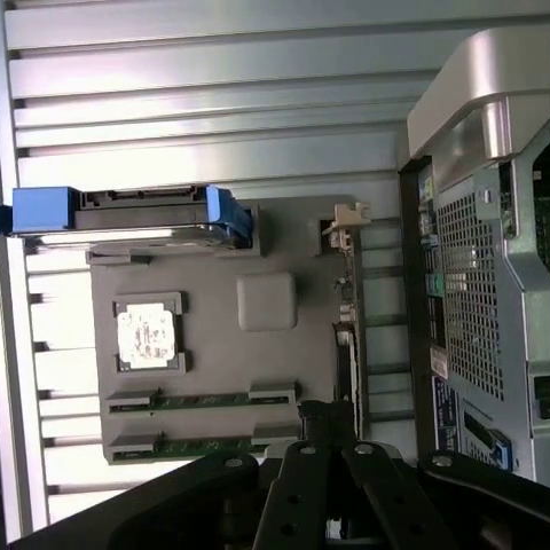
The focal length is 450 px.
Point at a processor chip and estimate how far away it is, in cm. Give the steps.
Position in the image: (147, 335)
Edge pixels: (146, 304), (146, 368)
Size in pixels = 368 - 304 = 64 px
Actual size ≈ 5.0 cm
Depth = focal length * actual size / size in pixels = 450 * 5.0 / 64 = 35.2 cm
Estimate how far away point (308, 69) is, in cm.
36.9
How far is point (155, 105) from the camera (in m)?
0.366
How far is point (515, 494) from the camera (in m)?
0.089
